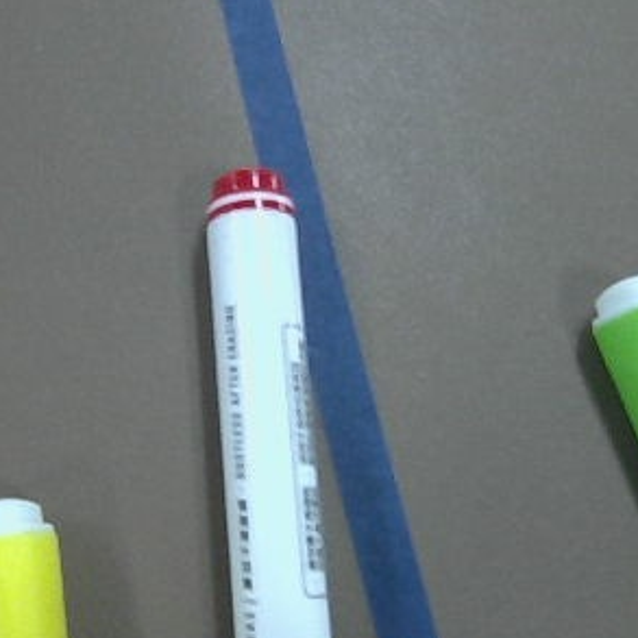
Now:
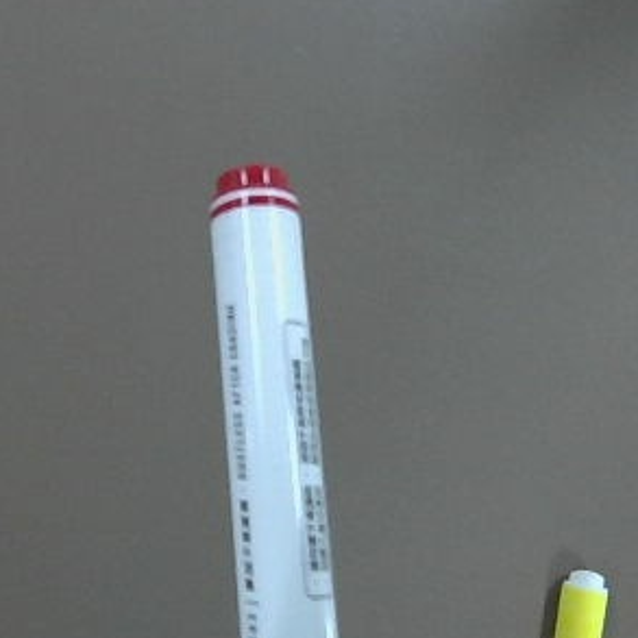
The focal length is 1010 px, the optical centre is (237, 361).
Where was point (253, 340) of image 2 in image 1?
moved
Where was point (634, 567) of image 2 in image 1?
[157, 458]
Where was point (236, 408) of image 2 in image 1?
moved
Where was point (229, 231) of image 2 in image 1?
moved
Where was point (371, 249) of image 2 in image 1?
out of view
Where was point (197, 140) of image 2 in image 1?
out of view
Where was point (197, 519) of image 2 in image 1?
out of view
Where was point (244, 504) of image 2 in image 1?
moved
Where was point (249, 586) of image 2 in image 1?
moved
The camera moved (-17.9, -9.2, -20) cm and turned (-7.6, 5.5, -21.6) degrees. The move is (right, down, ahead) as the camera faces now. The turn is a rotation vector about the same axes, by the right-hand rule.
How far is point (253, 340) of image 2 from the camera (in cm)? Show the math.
Match in image 1: it moved, so can't triangulate
Depth by eye ≈ 16.4 cm
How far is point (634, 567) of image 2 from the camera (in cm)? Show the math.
Match in image 1: (157, 458)
Lens distortion: small
With the camera's turn undone = (157, 458) rotated by (7.6, -5.5, 21.6) degrees = (55, 272)
Disparity in x = 55 - 634 = -579 px
Pixels from centre = 55 - 237 = -182 px
Depth = (focal length * move right - pixels from centre * move ahead) / disparity = (1010 * (-17.9) - (-182) * (-20)) / (-579) = (-18079 - 3640) / (-579) = -21719 / (-579) = 37.5 cm
